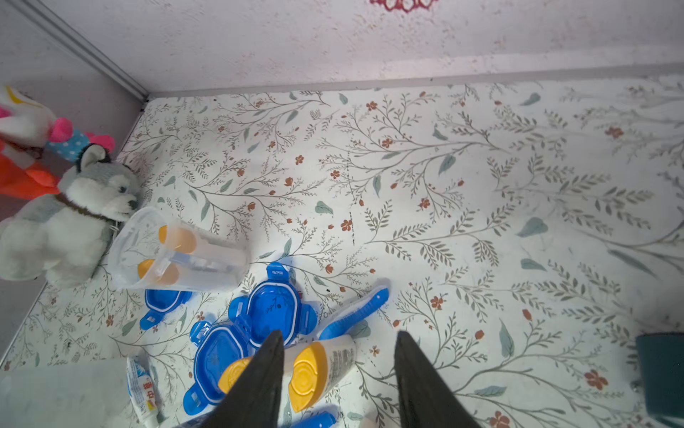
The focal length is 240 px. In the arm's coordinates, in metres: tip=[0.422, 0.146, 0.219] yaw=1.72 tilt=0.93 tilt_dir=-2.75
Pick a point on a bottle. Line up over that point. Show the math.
Bottle: at (326, 358)
Spot straight below the gripper: (396, 333)
Offset right in the image ≈ -0.047 m
Offset up in the image ≈ -0.015 m
Image right, in the arm's axes = (cos(yaw), sin(yaw)) = (cos(1.72), sin(1.72)) = (-0.149, 0.989)
Image up, in the arm's axes = (-sin(yaw), cos(yaw)) = (-0.989, -0.149)
Move = offset right × image right + offset up × image up = -0.047 × (-0.149, 0.989) + (-0.015) × (-0.989, -0.149) = (0.022, -0.044) m
Goal = tip + move = (0.422, 0.146) + (0.022, -0.044) = (0.444, 0.102) m
Length of the move = √(0.022² + (-0.044)²) = 0.049 m
Lined up before the move (within 0.02 m)? 0.049 ≥ 0.02, so no
